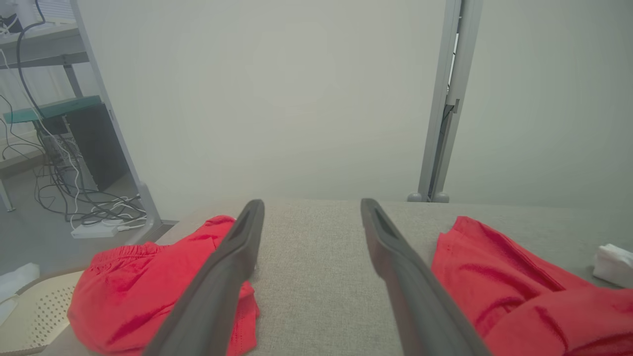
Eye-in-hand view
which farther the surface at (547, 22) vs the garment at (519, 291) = surface at (547, 22)
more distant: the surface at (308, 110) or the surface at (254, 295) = surface at (308, 110)
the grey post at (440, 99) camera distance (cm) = 58.5
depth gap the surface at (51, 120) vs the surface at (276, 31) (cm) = 56.1
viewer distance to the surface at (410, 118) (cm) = 61.1
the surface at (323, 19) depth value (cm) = 54.5
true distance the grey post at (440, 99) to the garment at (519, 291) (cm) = 48.3
